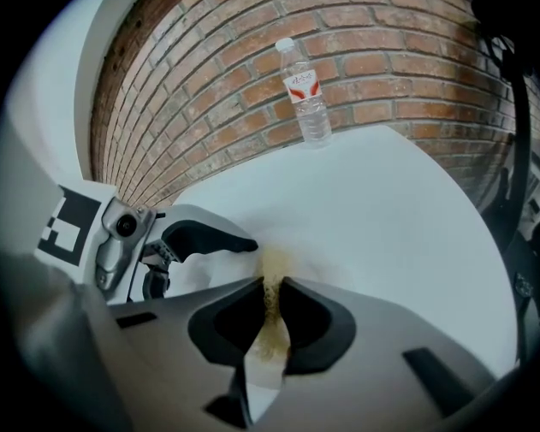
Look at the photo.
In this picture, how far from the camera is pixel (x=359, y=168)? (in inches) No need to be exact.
7 in

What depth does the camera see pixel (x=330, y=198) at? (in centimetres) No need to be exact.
16 cm

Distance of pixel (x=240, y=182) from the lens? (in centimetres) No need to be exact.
31 cm

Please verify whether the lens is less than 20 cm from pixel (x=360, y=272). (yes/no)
Yes

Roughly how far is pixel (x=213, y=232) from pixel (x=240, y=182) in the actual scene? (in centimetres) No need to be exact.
21 cm

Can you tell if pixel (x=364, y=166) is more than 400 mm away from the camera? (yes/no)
No

